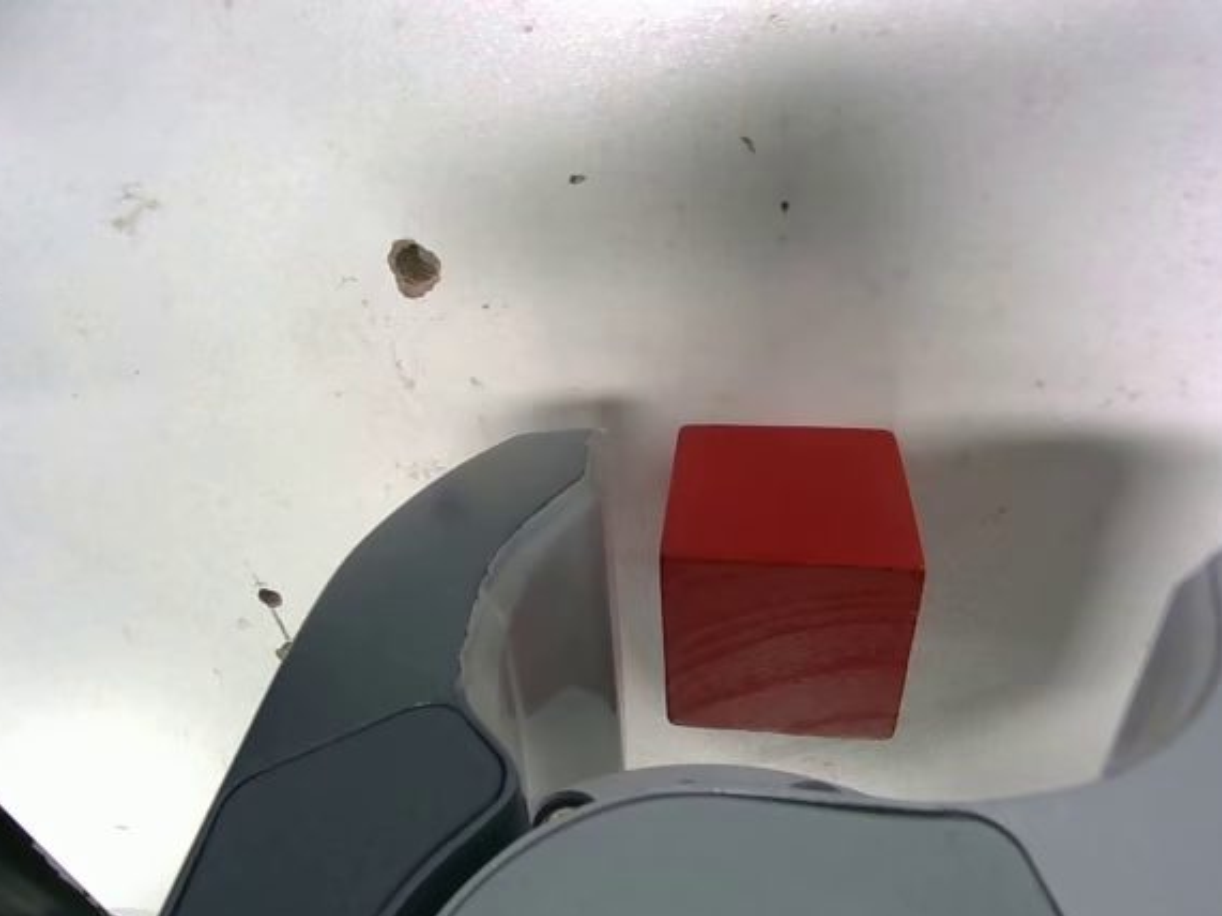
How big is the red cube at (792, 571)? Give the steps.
Physical size: about 5.3 cm
Opposite edges: (788, 733), (796, 429)
Apparent size = sqrt((796 - 788)^2 + (733 - 429)^2) = 304 px
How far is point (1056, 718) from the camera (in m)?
0.189
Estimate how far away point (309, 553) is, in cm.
19.6
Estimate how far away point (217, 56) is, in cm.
13.2
